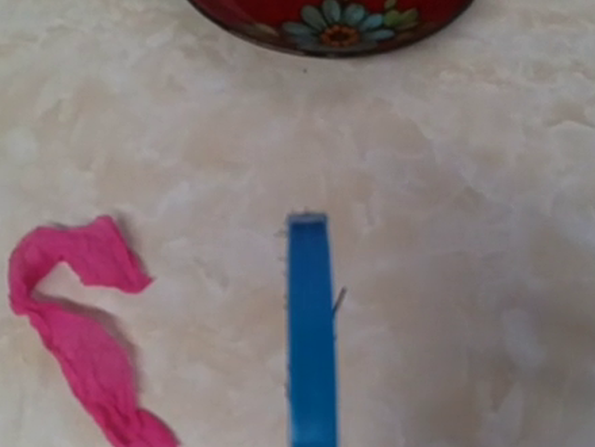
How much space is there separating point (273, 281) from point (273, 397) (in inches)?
1.81

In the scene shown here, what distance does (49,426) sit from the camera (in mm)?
250

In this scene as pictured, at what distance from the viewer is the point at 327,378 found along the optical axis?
0.14 m

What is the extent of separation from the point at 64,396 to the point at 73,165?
9.8 centimetres

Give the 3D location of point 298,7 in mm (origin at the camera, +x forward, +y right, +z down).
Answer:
(311, 0, -99)

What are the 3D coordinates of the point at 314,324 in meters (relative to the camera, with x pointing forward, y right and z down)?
(0.141, 0.003, 0.021)

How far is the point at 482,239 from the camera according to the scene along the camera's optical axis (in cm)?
27.9

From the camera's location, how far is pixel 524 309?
26.8 cm

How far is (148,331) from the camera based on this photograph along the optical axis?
10.39 inches

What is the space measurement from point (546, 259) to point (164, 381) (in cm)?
16.2

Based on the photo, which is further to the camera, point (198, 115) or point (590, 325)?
point (198, 115)

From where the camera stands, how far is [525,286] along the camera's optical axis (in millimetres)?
272

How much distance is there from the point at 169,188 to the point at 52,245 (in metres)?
0.05

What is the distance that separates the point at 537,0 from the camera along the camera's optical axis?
325 mm

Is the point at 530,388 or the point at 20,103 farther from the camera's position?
the point at 20,103

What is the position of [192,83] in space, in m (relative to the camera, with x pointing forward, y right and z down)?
(0.305, -0.047, -0.063)

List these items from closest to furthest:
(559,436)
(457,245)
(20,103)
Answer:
(559,436)
(457,245)
(20,103)

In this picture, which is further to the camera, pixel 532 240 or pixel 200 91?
pixel 200 91

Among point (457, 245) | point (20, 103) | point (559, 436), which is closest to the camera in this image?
point (559, 436)

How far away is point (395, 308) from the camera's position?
0.881ft

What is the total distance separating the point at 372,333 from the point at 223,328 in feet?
0.19

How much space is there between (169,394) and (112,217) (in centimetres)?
7.7

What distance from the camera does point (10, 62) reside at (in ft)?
1.02
